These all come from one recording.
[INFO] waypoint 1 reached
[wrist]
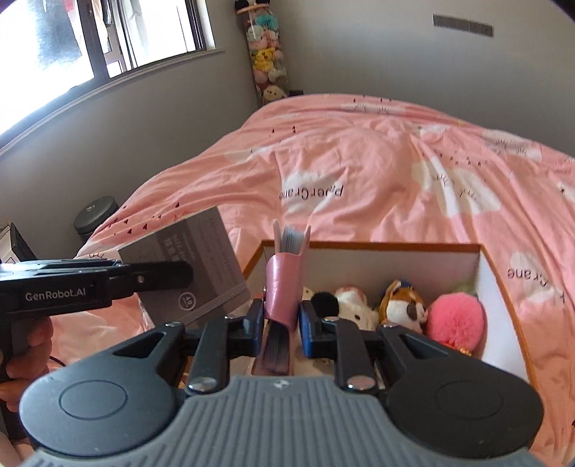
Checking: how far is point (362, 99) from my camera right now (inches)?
39.4 in.
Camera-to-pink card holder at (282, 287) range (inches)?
5.3 in.
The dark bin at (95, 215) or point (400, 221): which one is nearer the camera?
Point (400, 221).
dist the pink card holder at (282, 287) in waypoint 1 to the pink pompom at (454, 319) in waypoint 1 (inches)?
9.0 in.
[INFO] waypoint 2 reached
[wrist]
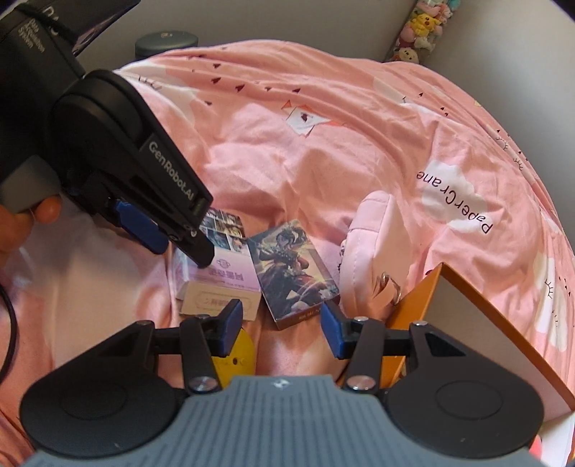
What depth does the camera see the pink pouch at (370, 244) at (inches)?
8.1 in.
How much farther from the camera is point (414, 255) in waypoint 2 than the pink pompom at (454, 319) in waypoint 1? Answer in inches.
3.4 in.
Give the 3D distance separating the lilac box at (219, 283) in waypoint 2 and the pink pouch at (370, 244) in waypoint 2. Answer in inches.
4.7 in.
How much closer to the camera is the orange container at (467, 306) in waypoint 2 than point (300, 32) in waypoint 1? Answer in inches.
56.9 in.
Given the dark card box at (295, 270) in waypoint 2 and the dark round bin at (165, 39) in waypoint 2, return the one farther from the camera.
The dark round bin.
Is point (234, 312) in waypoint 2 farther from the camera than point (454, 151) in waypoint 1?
No.
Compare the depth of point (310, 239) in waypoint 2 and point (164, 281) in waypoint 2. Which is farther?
Point (310, 239) in waypoint 2.
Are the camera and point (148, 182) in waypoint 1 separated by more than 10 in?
Yes.
